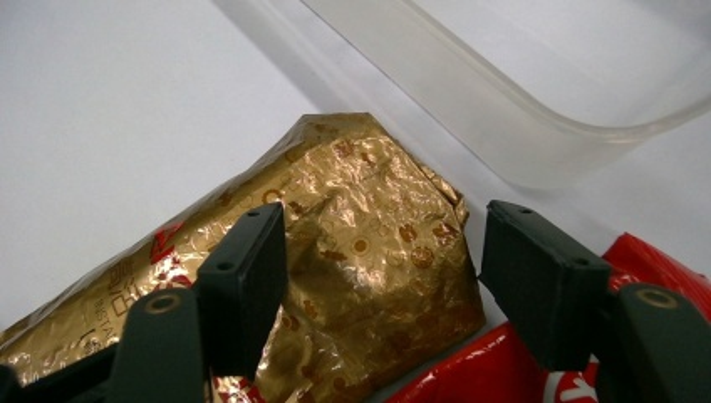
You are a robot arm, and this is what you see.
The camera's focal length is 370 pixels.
please estimate depth for pixel x=202, y=215
Answer in a sentence.
It's about 0.110 m away.
Camera-to-gold foil packet at x=352, y=252 range? Tell me briefly.
Maybe 0.102 m.
What depth does the camera see pixel x=331, y=251 at? Answer in a sentence.
Pixel x=331, y=251 sits about 0.103 m away.
